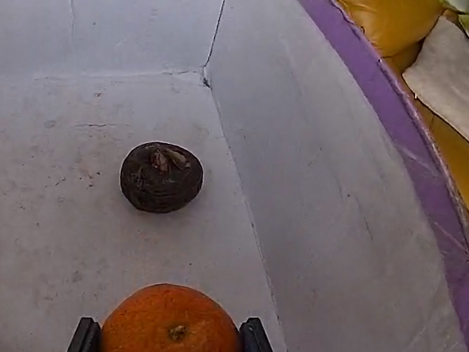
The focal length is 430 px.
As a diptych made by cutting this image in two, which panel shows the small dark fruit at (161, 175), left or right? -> left
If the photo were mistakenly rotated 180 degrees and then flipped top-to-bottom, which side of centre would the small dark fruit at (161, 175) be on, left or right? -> right
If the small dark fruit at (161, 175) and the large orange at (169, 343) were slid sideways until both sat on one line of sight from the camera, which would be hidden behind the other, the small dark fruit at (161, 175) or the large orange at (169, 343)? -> the small dark fruit
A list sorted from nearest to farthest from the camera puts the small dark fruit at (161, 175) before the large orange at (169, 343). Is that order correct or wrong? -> wrong
